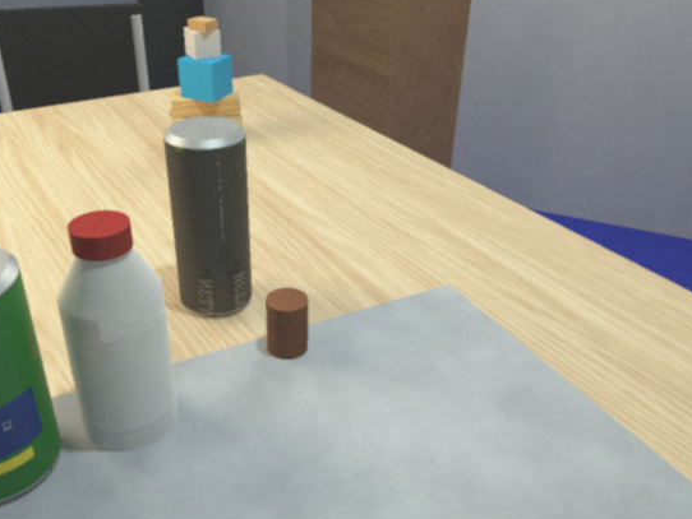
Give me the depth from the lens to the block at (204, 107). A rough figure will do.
761mm
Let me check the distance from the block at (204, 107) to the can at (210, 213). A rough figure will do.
347mm
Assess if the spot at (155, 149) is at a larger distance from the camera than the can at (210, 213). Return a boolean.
true
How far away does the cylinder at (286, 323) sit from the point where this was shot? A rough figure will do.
441mm
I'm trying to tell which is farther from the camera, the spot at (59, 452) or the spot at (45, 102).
the spot at (45, 102)
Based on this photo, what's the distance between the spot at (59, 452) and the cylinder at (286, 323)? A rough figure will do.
151mm
